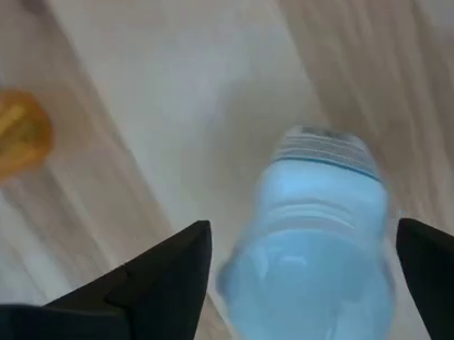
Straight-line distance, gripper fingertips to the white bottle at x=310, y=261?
0.036 m

